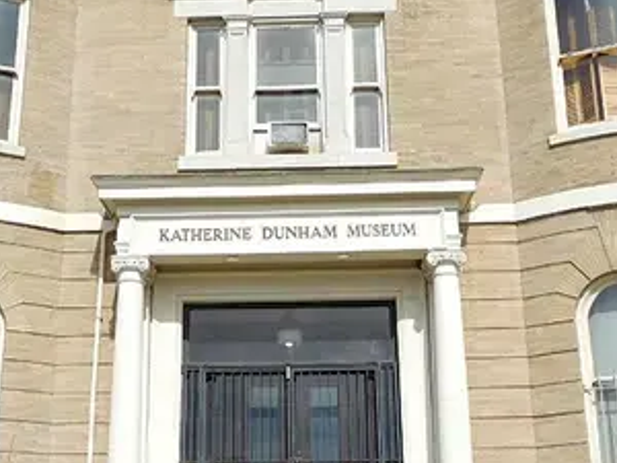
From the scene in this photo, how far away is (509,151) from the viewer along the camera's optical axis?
12.4 meters

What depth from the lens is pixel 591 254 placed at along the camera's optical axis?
11481mm

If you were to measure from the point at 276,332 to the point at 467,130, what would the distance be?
338cm

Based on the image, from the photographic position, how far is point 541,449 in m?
11.3

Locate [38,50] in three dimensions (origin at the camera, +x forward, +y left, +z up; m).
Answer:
(12.67, 3.37, 2.25)

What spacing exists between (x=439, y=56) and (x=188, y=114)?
10.6ft

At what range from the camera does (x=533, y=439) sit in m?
11.4

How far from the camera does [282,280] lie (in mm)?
12160

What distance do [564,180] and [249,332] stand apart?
409cm

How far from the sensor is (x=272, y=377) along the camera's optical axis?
11976mm

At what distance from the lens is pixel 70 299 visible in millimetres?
11971

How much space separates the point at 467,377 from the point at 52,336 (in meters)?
4.78

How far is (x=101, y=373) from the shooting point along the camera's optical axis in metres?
11.7

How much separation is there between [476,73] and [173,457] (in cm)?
593

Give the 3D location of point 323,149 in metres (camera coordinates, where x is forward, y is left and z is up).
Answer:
(12.60, -0.19, 1.01)

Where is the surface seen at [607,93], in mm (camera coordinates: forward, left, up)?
(12228, -3539, 1631)

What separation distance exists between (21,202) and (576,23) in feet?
23.1

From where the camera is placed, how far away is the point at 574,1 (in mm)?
12731
